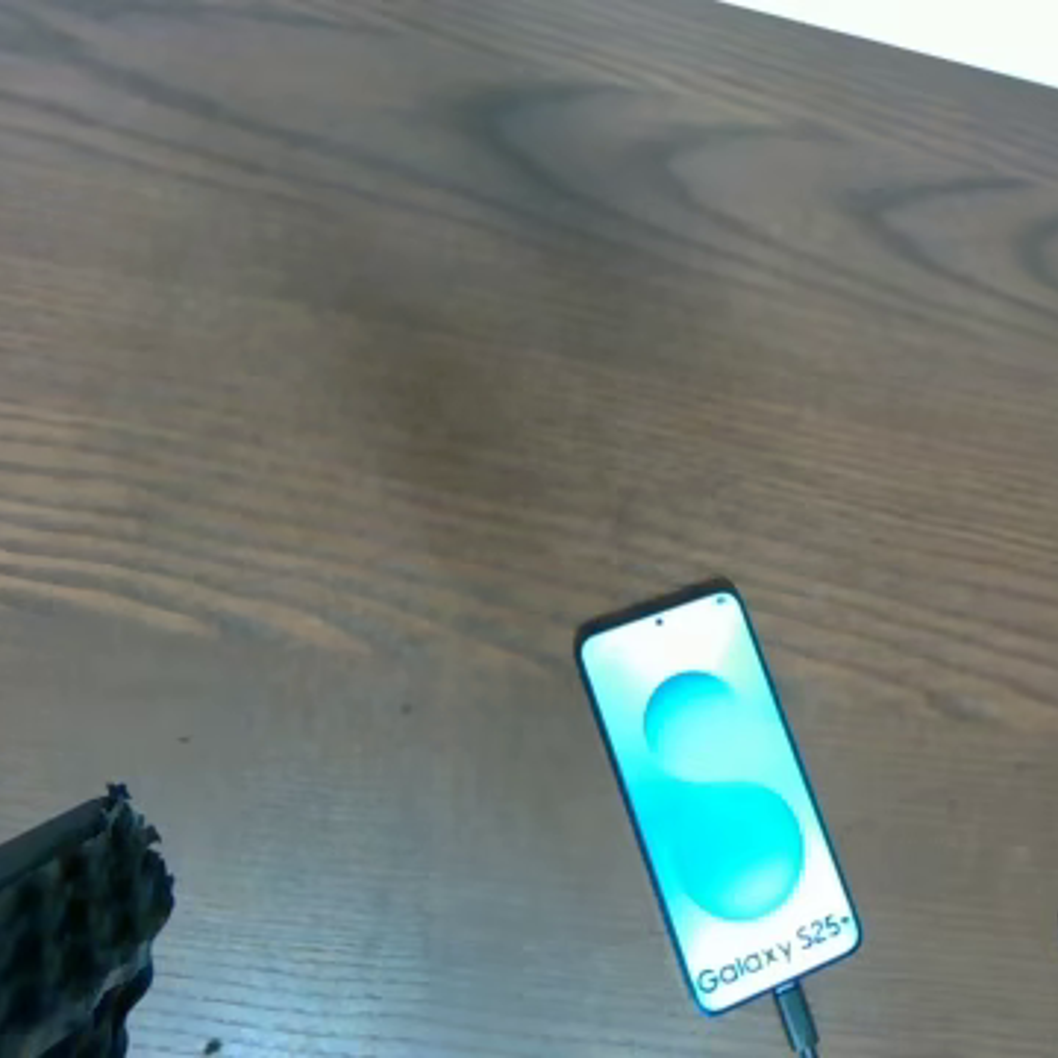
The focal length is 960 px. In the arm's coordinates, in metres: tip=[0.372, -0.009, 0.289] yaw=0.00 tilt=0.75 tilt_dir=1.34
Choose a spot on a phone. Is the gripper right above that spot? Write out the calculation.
Phone: pixel (671, 665)
Going straight down, the gripper lands at: (456, 810)
Offset right in the picture ~ 0.085 m
Offset up in the picture ~ 0.060 m
Picture right, in the arm's axes = (cos(yaw), sin(yaw)) = (cos(0.00), sin(0.00)) = (1.000, 0.000)
Picture up, in the arm's axes = (-sin(yaw), cos(yaw)) = (0.000, 1.000)
Move = offset right * picture right + offset up * picture up = 0.085 * (1.000, 0.000) + 0.060 * (0.000, 1.000) = (0.085, 0.060) m
Goal = tip + move = (0.372, -0.009) + (0.085, 0.060) = (0.457, 0.051) m
Length of the move = sqrt(0.085**2 + 0.060**2) = 0.104 m
Lined up (within 0.02 m)? 0.104 >= 0.02, so no
